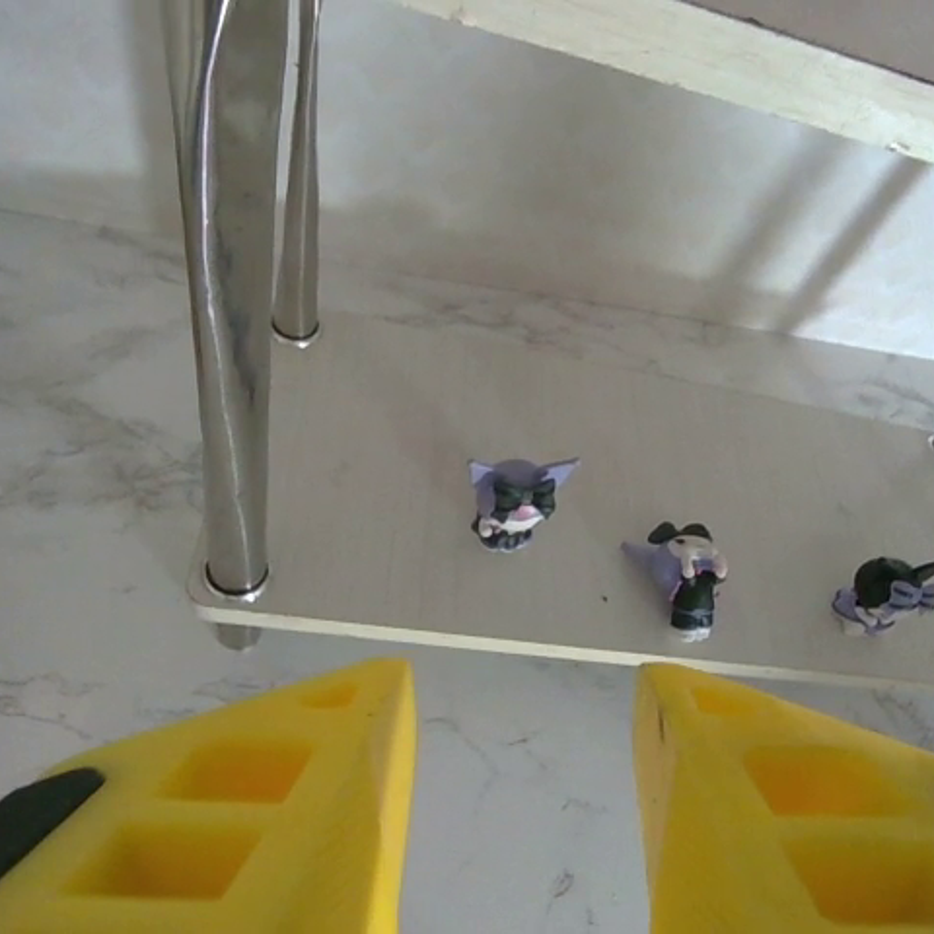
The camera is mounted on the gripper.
[request] Pulling the purple-and-white figurine at pixel x=888, y=592 toward the side edge of the photo it's farthest from: right or left?
[reply] left
[request] Which way would a fan aimed from the purple-and-white figurine at pixel x=888, y=592 at the purple figurine at pixel x=516, y=491 push the air, left or right as seen by the camera?
[reply] left
